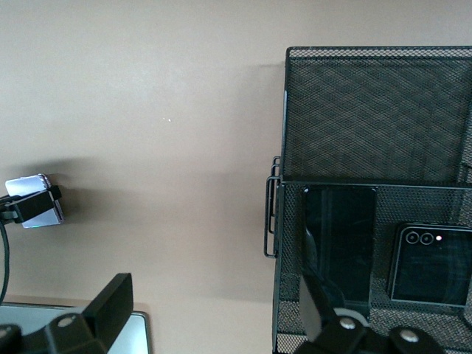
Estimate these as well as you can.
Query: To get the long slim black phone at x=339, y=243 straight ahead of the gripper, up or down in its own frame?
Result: down
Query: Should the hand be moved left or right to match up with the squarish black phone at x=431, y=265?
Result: right
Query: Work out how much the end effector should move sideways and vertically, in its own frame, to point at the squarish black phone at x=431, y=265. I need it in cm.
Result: right by 20.6, then down by 4.2
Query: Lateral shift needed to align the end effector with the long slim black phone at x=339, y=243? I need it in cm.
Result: right by 11.6
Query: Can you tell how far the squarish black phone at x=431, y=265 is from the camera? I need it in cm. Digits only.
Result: 28.3
